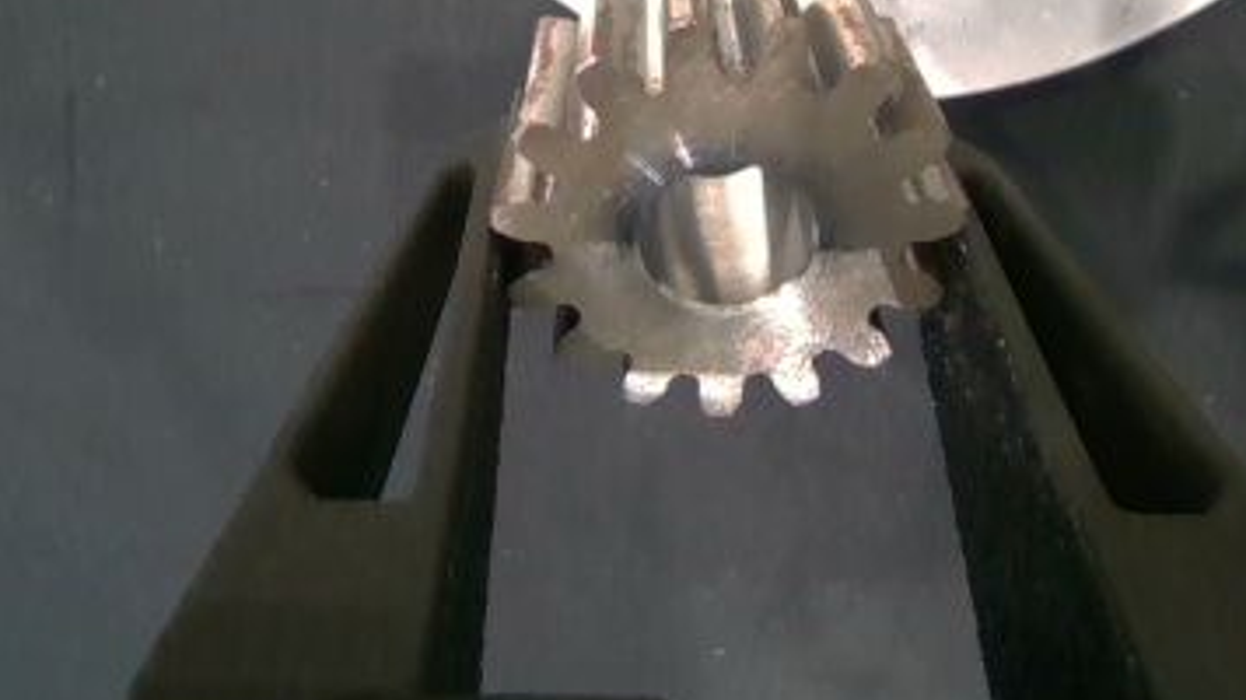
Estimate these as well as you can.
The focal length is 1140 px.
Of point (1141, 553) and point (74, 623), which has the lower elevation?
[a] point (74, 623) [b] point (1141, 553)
a
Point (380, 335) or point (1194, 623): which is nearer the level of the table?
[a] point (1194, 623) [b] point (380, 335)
b
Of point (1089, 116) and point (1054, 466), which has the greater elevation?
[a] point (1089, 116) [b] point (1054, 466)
b
